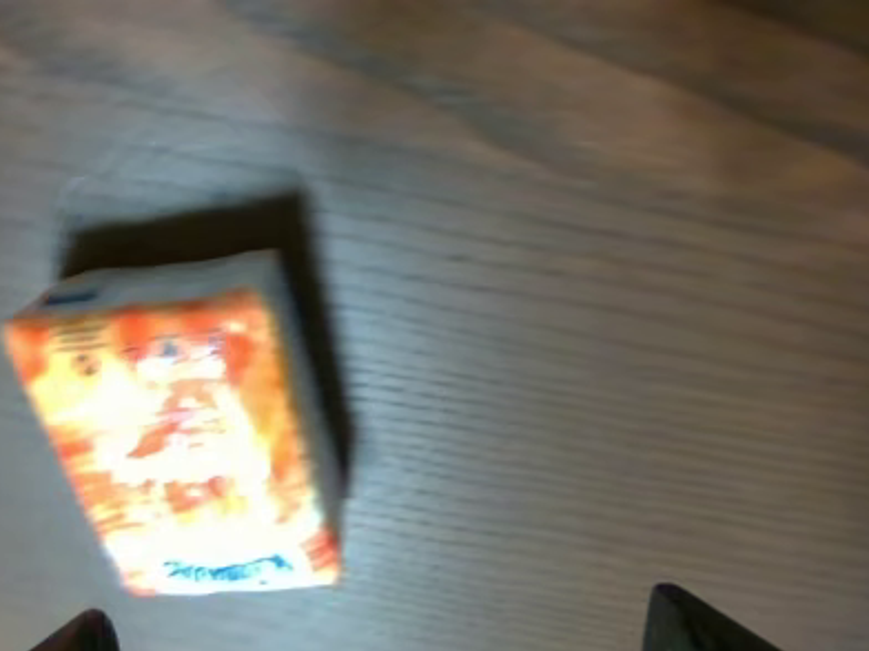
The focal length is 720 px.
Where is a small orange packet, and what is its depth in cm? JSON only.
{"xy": [158, 357], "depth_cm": 13.2}
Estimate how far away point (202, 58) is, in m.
0.128
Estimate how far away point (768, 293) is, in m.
0.147
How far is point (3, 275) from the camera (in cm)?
15.4
